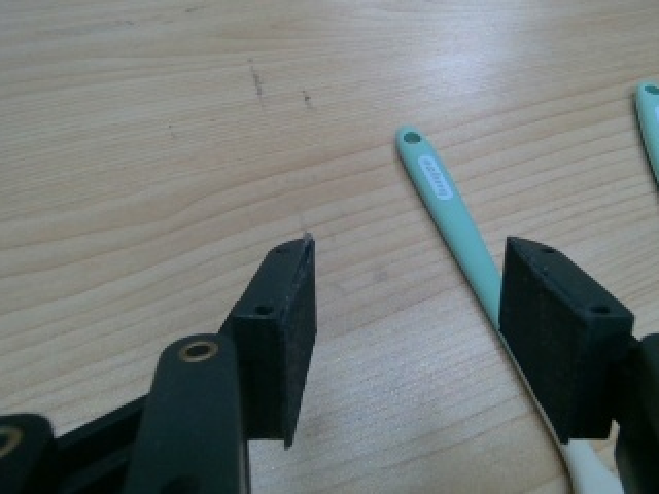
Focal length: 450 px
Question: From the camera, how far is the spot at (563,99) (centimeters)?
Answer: I'd say 21.5 cm.

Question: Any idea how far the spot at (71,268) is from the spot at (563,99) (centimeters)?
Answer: approx 23.2 cm

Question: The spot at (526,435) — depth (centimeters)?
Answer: Depth: 13.3 cm.

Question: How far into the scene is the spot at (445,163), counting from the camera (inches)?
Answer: Maybe 7.6 in.

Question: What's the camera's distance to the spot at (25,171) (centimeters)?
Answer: Maybe 19.7 cm.

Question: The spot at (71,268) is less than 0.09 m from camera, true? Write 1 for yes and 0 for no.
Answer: 0

